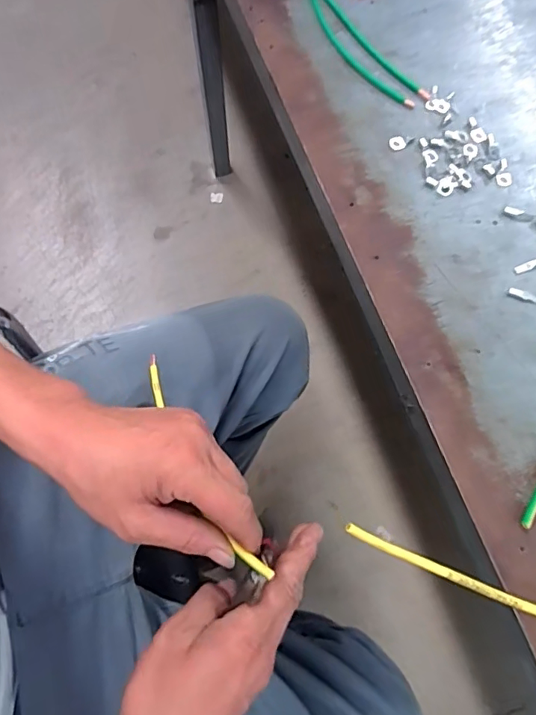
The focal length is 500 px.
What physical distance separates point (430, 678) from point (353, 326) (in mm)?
655

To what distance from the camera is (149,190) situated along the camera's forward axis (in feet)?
3.872

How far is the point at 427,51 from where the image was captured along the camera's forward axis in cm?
51.5

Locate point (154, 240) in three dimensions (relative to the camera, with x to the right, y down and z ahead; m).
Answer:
(-0.262, -0.272, 1.135)

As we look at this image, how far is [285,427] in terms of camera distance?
40.28 inches

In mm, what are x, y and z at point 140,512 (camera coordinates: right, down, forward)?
(-77, 93, 306)

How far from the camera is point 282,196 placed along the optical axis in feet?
3.807

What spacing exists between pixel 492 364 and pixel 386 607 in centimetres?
67.8

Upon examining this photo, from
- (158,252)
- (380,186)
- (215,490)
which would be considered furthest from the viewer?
(158,252)

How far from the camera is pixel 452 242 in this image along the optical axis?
1.462ft

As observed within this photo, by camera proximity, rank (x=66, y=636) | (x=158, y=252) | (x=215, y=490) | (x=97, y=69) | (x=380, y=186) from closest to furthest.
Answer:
(x=215, y=490), (x=66, y=636), (x=380, y=186), (x=158, y=252), (x=97, y=69)

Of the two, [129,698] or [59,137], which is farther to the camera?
[59,137]

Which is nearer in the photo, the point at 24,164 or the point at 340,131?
the point at 340,131

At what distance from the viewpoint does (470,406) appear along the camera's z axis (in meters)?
0.403

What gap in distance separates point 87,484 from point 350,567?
761mm

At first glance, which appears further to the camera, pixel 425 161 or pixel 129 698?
pixel 425 161

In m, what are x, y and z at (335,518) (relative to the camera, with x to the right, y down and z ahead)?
(0.128, 0.304, 0.970)

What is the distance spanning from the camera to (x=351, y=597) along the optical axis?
0.945 metres

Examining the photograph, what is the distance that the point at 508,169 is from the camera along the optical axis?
18.55 inches

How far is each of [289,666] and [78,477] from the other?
0.331 m

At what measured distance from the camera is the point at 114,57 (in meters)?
1.252

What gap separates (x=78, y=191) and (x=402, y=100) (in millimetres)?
915

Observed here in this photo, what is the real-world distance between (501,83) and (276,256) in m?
0.661
